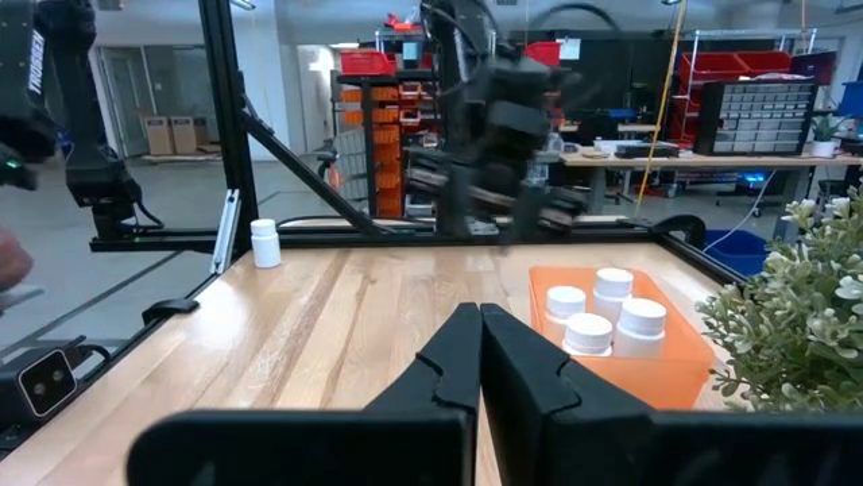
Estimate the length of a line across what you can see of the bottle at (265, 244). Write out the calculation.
Actual span ≈ 7.3 cm
Edges: (264, 219), (267, 267)
Span in the image = √((267 - 264)² + (267 - 219)²) = 48 px
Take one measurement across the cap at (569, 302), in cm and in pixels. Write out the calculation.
Actual span ≈ 3.2 cm
Edges: (546, 302), (584, 302)
Span in the image = 584 - 546 = 38 px
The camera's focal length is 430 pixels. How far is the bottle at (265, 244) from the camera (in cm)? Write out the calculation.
Depth = focal length · actual span / span in the image = 430 · 7.3 / 48 = 65.4 cm
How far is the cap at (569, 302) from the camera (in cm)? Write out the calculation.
Depth = focal length · actual span / span in the image = 430 · 3.2 / 38 = 36.2 cm
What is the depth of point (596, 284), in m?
0.426
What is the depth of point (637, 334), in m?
0.340
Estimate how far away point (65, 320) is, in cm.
209.0
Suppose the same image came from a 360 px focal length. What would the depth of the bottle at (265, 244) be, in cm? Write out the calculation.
Depth = focal length · actual span / span in the image = 360 · 7.3 / 48 = 54.8 cm
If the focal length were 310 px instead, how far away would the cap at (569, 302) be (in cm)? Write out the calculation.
Depth = focal length · actual span / span in the image = 310 · 3.2 / 38 = 26.1 cm
